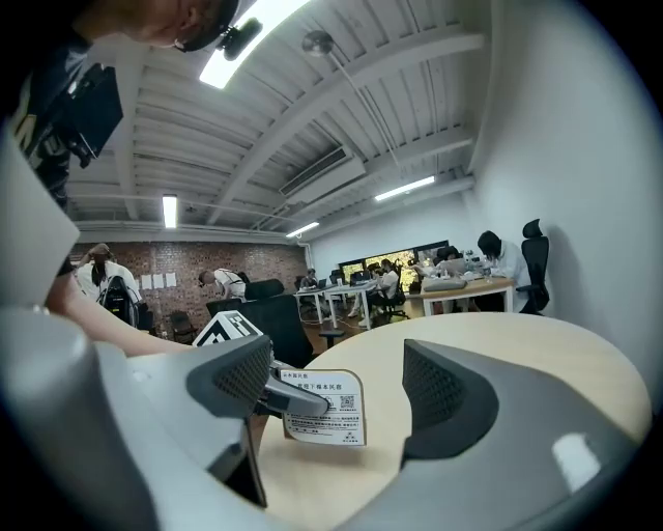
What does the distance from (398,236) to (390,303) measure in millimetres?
2204

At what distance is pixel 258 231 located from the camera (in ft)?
12.959

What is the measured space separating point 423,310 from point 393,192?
232.4 centimetres

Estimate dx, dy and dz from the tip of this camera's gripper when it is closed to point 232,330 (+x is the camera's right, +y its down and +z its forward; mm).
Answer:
(-107, 21, 43)

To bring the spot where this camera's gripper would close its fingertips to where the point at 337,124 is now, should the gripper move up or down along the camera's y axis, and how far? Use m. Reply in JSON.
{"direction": "up", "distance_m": 1.857}

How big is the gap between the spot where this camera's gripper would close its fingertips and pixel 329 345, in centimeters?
112.6

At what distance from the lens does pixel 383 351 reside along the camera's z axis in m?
0.528

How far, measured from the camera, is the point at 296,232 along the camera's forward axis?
403.6 centimetres

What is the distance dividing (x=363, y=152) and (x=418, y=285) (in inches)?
134.75

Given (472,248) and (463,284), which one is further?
(472,248)

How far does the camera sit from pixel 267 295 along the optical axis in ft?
4.027

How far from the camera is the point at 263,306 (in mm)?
1120

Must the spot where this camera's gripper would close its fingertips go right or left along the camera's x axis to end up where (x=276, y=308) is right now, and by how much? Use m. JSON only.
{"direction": "left", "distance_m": 0.452}

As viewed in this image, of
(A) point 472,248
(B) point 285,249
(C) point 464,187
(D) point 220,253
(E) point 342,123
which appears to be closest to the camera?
(E) point 342,123

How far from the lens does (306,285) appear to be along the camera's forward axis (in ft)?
12.602

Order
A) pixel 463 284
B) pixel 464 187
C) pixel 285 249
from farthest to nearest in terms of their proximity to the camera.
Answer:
pixel 285 249
pixel 464 187
pixel 463 284

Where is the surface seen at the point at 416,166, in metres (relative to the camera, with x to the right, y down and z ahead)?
(1.698, -2.014, 2.720)

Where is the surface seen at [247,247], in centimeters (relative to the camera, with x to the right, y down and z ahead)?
(-247.4, -46.6, 407.7)

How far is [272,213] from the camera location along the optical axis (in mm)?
3251

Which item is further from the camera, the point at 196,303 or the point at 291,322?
the point at 196,303

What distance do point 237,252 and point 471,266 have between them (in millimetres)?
4845

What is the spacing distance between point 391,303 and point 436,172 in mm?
3139

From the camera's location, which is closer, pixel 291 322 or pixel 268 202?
pixel 291 322

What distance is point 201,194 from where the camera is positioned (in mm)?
2268

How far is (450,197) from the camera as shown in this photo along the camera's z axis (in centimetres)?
312.1

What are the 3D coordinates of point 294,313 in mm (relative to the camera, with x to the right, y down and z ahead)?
(-325, 405, 1219)

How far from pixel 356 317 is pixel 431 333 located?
2774mm
